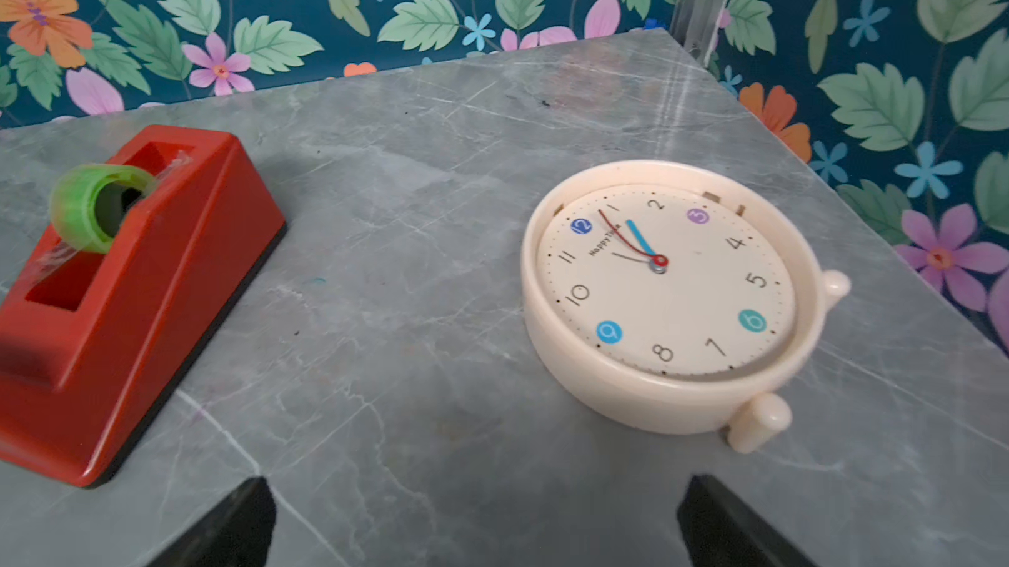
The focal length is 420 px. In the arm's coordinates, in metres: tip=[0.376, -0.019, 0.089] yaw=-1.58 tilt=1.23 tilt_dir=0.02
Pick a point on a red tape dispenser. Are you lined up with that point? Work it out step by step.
Red tape dispenser: at (110, 315)
Going straight down, the gripper lands at: (493, 566)
Offset right in the image ≈ -0.150 m
Offset up in the image ≈ 0.075 m
Image right, in the arm's axes = (cos(yaw), sin(yaw)) = (cos(-1.58), sin(-1.58)) = (-0.009, -1.000)
Image up, in the arm's axes = (-sin(yaw), cos(yaw)) = (1.000, -0.009)
Move = offset right · image right + offset up · image up = -0.150 · (-0.009, -1.000) + 0.075 · (1.000, -0.009) = (0.076, 0.149) m
Goal = tip + move = (0.376, -0.019) + (0.076, 0.149) = (0.452, 0.130) m
Distance to move = √(0.076² + 0.149²) = 0.167 m
Lined up (within 0.02 m)? 0.167 ≥ 0.02, so no
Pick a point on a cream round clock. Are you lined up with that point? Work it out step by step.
Cream round clock: at (681, 296)
Going straight down, the gripper lands at: (493, 566)
Offset right in the image ≈ 0.084 m
Offset up in the image ≈ 0.083 m
Image right, in the arm's axes = (cos(yaw), sin(yaw)) = (cos(-1.58), sin(-1.58)) = (-0.009, -1.000)
Image up, in the arm's axes = (-sin(yaw), cos(yaw)) = (1.000, -0.009)
Move = offset right · image right + offset up · image up = 0.084 · (-0.009, -1.000) + 0.083 · (1.000, -0.009) = (0.082, -0.085) m
Goal = tip + move = (0.376, -0.019) + (0.082, -0.085) = (0.458, -0.104) m
Distance to move = √(0.082² + (-0.085)²) = 0.118 m
Lined up (within 0.02 m)? 0.118 ≥ 0.02, so no
